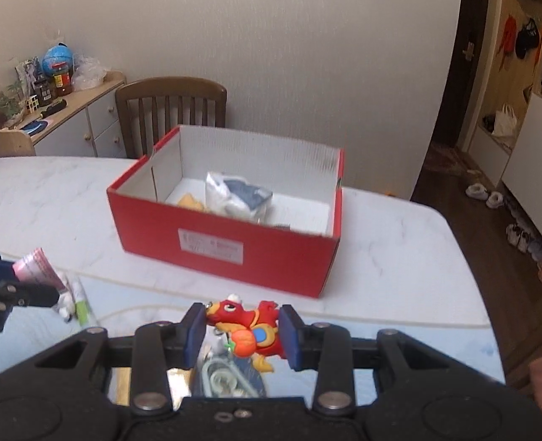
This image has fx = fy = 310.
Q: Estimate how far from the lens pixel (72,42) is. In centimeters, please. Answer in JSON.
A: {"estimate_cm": 99.1}
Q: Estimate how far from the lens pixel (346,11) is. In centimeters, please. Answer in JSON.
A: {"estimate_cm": 91.9}
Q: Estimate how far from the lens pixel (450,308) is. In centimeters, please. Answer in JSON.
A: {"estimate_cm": 38.8}
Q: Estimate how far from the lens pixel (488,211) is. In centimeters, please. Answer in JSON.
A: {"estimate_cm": 202.3}
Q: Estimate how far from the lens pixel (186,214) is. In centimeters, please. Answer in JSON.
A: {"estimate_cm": 33.9}
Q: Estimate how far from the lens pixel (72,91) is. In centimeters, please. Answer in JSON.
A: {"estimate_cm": 100.4}
